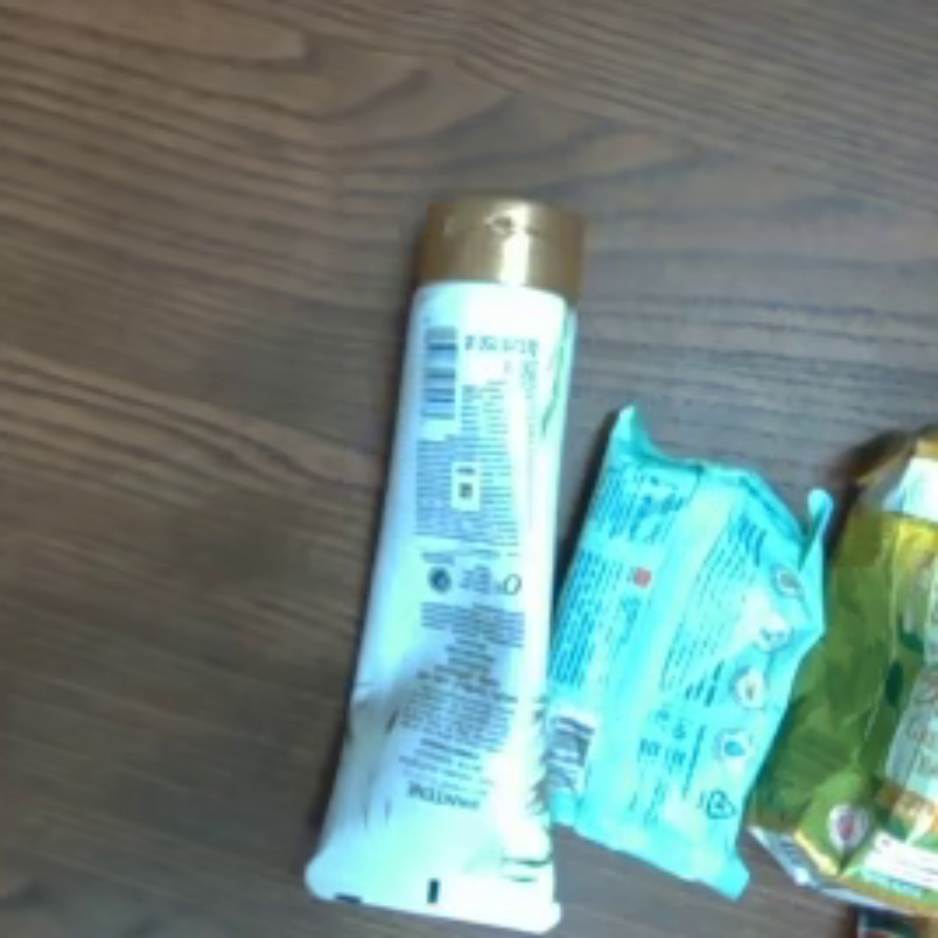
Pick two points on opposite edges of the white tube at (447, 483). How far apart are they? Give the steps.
Real size ≈ 20.9 cm
Edge pixels: (433, 916), (456, 205)
Apparent size = √((456 - 433)² + (916 - 205)²) = 711 px
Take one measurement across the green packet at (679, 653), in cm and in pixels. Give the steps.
Real size ≈ 12.0 cm
Edge pixels: (620, 847), (736, 469)
Apparent size = √((736 - 620)² + (847 - 469)²) = 395 px
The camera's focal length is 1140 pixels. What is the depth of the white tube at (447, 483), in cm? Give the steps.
Depth = focal length × real size / apparent size = 1140 × 20.9 / 711 = 33.5 cm
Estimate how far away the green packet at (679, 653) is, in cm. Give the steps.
Depth = focal length × real size / apparent size = 1140 × 12.0 / 395 = 34.6 cm
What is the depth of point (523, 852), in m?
0.331
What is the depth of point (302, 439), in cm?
36.5
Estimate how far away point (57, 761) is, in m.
0.365
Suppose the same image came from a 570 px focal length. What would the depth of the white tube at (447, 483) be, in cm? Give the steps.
Depth = focal length × real size / apparent size = 570 × 20.9 / 711 = 16.8 cm
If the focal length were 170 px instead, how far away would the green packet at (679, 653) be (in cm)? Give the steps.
Depth = focal length × real size / apparent size = 170 × 12.0 / 395 = 5.2 cm
